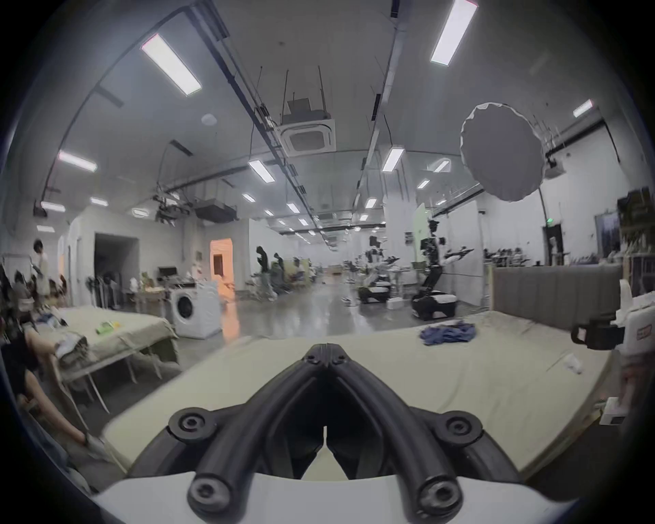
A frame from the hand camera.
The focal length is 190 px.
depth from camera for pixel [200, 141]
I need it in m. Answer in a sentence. In camera coordinates, pixel [200, 141] has a depth of 4.414 m.
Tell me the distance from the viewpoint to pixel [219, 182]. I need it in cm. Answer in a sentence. Pixel [219, 182] has a depth from the camera of 680.9 cm.
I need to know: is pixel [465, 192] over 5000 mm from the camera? yes
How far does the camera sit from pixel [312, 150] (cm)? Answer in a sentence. Seen from the camera, pixel [312, 150] lies at a depth of 351.9 cm.
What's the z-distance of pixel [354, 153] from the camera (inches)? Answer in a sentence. Along the camera's viewing axis, pixel [354, 153] is 253.6 in out.
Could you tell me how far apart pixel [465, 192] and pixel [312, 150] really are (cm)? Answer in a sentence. The distance of pixel [465, 192] from pixel [312, 150] is about 805.1 cm.
